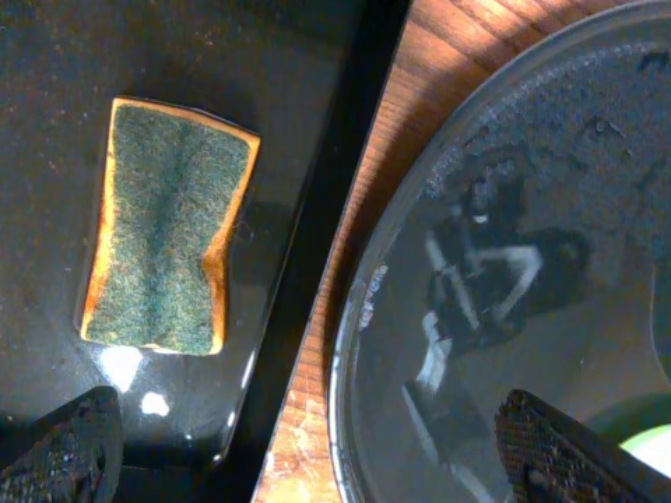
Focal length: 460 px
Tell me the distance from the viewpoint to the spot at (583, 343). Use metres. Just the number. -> 0.263
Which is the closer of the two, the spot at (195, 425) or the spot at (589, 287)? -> spot at (195, 425)
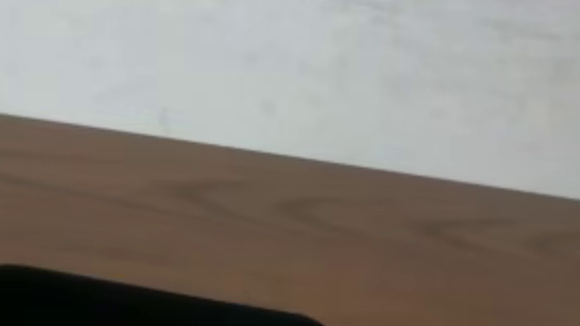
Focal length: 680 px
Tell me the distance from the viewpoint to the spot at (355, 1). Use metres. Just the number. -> 0.577
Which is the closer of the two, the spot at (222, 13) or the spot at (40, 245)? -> spot at (40, 245)
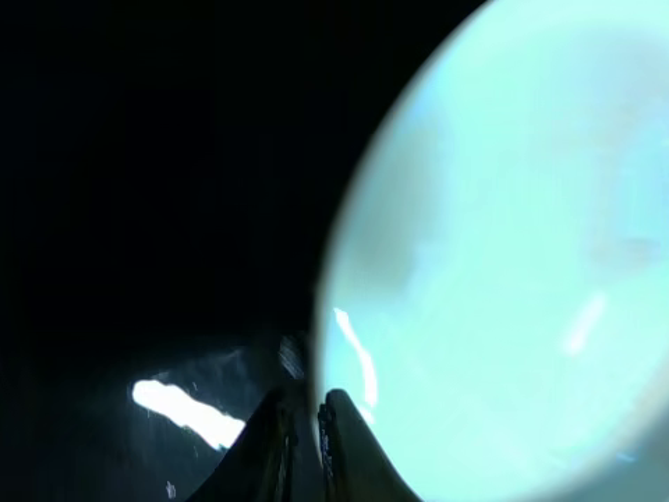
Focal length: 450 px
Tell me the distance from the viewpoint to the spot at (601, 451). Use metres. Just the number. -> 0.162
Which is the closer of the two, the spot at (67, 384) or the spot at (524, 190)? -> spot at (67, 384)
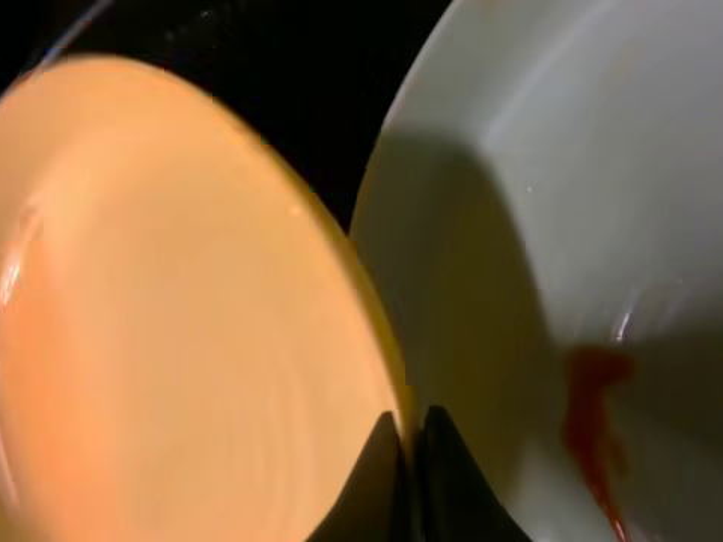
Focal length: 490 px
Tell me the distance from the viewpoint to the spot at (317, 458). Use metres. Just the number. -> 0.119
